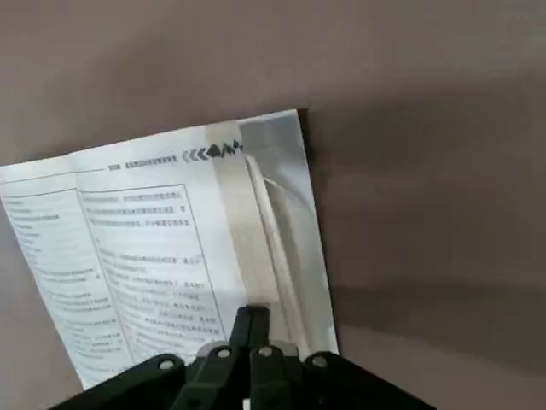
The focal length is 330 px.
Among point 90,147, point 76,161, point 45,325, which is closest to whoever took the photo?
point 76,161

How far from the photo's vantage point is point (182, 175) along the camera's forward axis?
0.167 meters

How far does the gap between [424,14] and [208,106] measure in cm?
10.7

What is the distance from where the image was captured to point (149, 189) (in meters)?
0.179

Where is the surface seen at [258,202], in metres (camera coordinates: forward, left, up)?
(0.157, 0.007, 0.002)

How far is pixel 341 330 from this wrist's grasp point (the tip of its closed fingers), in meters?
0.049

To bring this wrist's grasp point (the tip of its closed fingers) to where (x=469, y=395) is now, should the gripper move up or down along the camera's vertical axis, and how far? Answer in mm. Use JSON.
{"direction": "down", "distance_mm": 29}

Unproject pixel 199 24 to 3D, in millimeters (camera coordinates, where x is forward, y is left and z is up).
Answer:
(162, 37, 90)

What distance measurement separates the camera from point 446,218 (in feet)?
0.422

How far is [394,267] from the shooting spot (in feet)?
0.481

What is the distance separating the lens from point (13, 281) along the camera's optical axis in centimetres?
44.8

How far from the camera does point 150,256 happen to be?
195mm

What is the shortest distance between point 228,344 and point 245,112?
0.106 metres

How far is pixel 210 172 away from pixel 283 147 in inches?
1.51

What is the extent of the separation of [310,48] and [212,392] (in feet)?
0.421

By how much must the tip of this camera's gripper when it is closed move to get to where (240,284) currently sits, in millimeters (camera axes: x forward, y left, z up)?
(17, 9, 14)

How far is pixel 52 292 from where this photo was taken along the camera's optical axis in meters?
0.270

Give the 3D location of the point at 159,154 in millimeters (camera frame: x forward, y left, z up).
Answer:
(170, 59, 27)

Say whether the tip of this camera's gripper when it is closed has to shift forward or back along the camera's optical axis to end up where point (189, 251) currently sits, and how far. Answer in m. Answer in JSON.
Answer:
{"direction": "forward", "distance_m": 0.024}

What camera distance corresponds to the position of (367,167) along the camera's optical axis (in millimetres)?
139

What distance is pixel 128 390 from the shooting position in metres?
0.090

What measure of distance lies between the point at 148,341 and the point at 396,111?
0.684ft

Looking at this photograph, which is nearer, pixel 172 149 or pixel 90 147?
pixel 172 149

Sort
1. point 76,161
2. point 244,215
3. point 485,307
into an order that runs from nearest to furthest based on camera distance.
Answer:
point 485,307 < point 244,215 < point 76,161

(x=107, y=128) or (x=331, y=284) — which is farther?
(x=107, y=128)

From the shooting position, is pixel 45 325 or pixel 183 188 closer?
pixel 183 188

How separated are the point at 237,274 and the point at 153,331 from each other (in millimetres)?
89
